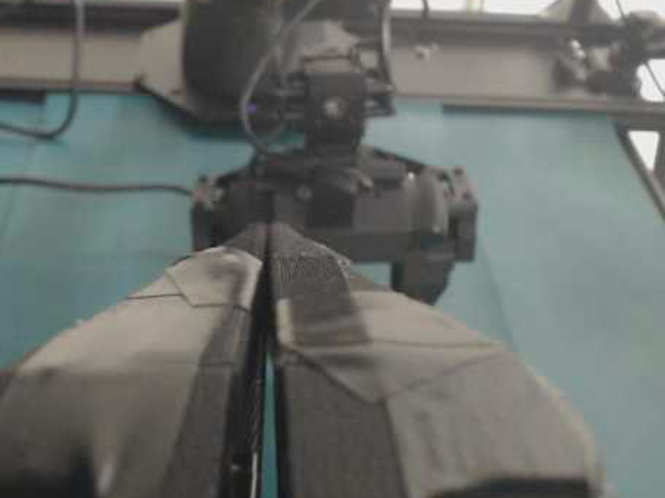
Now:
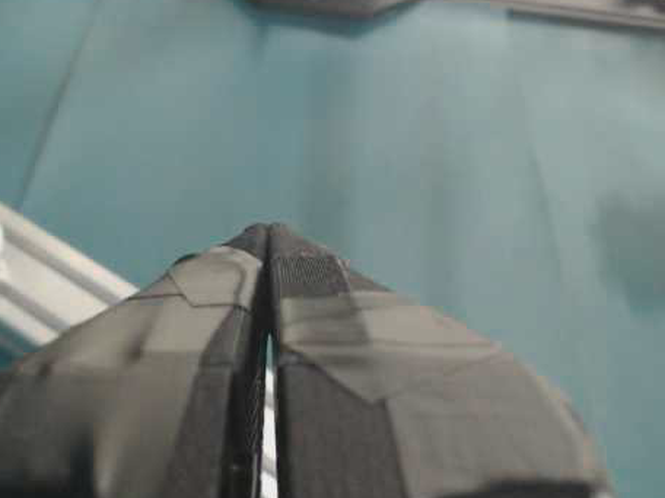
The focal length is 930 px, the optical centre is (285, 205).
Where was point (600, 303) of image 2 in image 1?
[563, 391]
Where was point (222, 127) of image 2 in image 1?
[167, 249]
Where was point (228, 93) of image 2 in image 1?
[171, 214]
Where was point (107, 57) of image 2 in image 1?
[47, 189]
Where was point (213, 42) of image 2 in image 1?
[153, 164]
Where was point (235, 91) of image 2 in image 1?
[178, 211]
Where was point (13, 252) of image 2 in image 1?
out of view
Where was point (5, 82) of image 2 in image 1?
out of view
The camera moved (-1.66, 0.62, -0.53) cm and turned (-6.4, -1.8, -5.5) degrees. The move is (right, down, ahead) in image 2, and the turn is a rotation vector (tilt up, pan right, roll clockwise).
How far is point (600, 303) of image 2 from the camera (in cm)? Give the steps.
In image 1: (563, 391)
Lens distortion: small
Corrected for the turn = (563, 391) rotated by (6.4, 1.8, 5.5) degrees = (576, 313)
Shift in x = 576 − 600 = -24 px
Pixels from centre = 576 − 285 = 291 px
Depth = (focal length × move right − pixels from centre × move ahead) ÷ shift = (930 × (-1.66) − 291 × (-0.53)) ÷ (-24) = (-1543.8 − (-154.23)) ÷ (-24) = -1389.57 ÷ (-24) = 57.9 cm
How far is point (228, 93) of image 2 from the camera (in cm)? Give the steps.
In image 1: (171, 214)
Lens distortion: small
Corrected for the turn = (171, 214) rotated by (6.4, 1.8, 5.5) degrees = (205, 100)
Shift in x = 205 − 228 = -23 px
Pixels from centre = 205 − 285 = -80 px
Depth = (focal length × move right − pixels from centre × move ahead) ÷ shift = (930 × (-1.66) − (-80) × (-0.53)) ÷ (-23) = (-1543.8 − 42.4) ÷ (-23) = -1586.2 ÷ (-23) = 69.0 cm
